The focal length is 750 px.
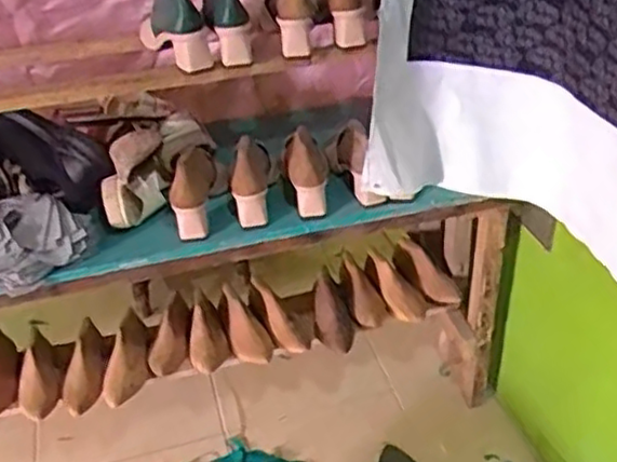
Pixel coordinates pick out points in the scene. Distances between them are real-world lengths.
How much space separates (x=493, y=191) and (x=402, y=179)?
0.17 m

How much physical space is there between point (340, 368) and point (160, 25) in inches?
37.43

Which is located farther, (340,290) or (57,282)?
(340,290)

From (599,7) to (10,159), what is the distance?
100.0 centimetres

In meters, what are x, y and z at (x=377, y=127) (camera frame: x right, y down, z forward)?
(0.117, -0.174, 1.264)

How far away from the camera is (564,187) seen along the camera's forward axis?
126.7cm

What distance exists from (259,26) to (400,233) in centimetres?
64.2

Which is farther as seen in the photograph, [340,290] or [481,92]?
[340,290]

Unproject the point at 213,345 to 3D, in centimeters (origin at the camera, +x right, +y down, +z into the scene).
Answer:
(-20.1, 24.5, 161.4)

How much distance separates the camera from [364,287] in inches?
67.42

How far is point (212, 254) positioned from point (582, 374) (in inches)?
32.62

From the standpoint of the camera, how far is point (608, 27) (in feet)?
3.56

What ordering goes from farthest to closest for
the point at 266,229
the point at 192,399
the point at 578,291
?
the point at 192,399, the point at 578,291, the point at 266,229

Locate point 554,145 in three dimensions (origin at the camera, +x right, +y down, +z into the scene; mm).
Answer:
(429, -150, 1284)

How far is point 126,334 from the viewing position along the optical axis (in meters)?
1.66

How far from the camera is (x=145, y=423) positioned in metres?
1.72

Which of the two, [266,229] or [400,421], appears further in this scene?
[400,421]

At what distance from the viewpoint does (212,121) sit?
1705mm

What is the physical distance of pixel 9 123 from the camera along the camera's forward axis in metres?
1.26

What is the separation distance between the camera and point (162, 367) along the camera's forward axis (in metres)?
1.57

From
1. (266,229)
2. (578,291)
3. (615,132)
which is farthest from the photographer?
(578,291)

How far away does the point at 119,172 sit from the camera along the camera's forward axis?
123.0 centimetres

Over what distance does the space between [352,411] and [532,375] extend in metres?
0.45
